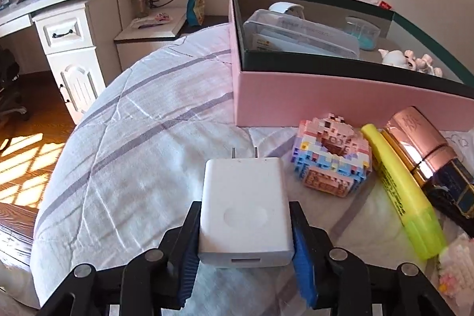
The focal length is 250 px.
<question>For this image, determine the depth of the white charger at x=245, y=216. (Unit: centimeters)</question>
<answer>10.2 centimeters</answer>
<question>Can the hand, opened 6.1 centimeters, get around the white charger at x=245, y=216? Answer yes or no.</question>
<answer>yes</answer>
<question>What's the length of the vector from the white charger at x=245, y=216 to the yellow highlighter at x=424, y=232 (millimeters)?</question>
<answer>108 millimeters</answer>
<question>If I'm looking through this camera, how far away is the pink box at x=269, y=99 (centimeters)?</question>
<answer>16.1 centimeters</answer>
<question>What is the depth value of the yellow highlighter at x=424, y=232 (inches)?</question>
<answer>4.3 inches</answer>
